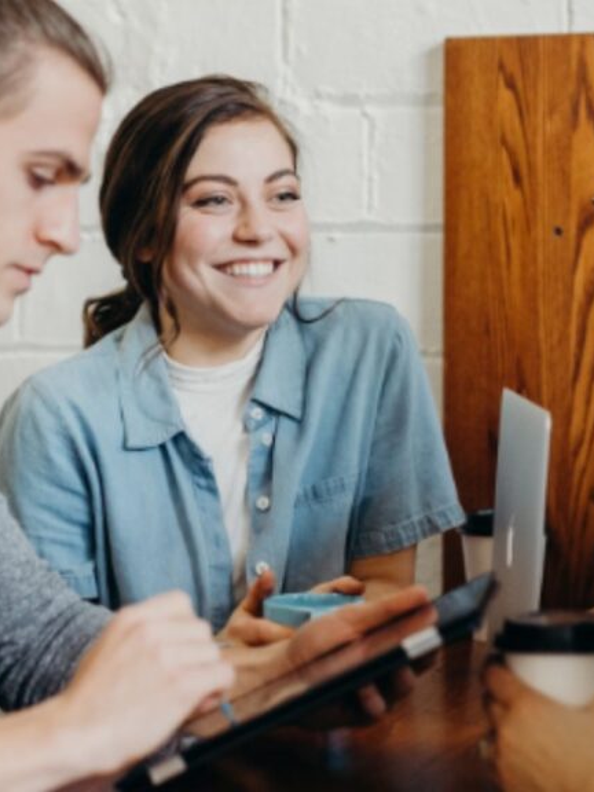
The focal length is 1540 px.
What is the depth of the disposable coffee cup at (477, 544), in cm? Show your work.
Endpoints: (478, 510), (475, 577)
Physical span ≈ 6.7 cm
Span in pixels = √((478 - 475)² + (577 - 510)²) = 67 px
Distance from the camera = focal length · physical span / span in pixels = 1540 · 6.7 / 67 = 154.0 cm
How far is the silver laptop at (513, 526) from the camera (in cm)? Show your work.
Endpoints: (509, 388), (490, 636)
Physical span ≈ 20.7 cm
Span in pixels = √((509 - 490)² + (636 - 388)²) = 249 px
Distance from the camera = focal length · physical span / span in pixels = 1540 · 20.7 / 249 = 128.0 cm
